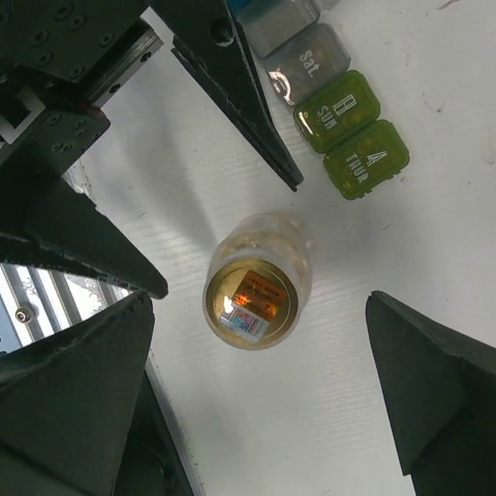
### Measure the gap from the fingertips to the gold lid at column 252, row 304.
0.8 cm

